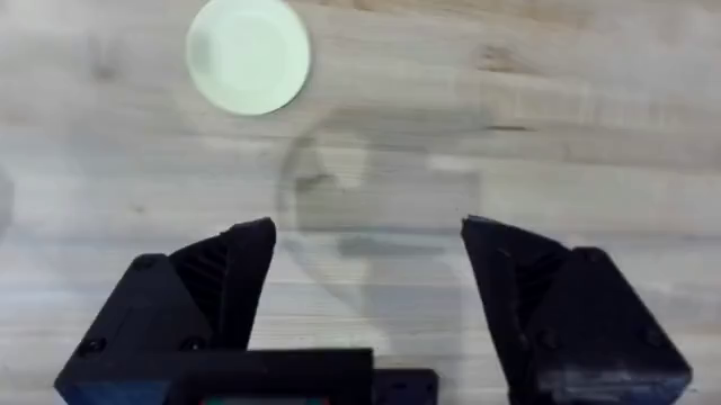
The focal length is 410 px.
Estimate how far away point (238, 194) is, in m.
0.415
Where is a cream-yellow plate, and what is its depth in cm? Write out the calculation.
Pixel: (246, 43)
Edges: (186, 57), (309, 57)
Span in the image = 309 - 186 = 123 px
True span: about 11.5 cm
Distance from the camera = focal length * true span / span in the image = 410 * 11.5 / 123 = 38.3 cm
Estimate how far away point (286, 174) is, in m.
0.418
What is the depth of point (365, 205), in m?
0.432
